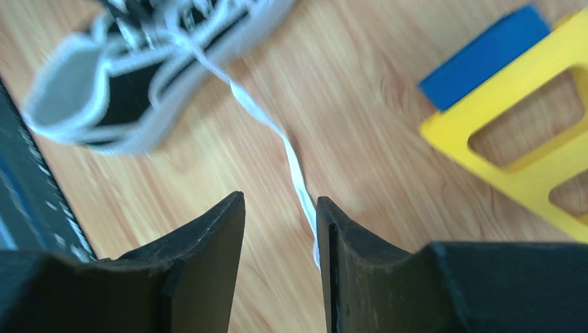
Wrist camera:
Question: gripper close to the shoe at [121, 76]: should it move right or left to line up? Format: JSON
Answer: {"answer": "left"}

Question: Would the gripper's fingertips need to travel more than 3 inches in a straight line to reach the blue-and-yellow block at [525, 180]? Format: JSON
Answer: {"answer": true}

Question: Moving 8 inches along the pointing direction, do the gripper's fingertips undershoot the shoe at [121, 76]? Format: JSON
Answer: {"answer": false}

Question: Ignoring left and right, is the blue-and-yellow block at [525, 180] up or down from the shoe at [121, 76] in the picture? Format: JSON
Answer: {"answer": "down"}

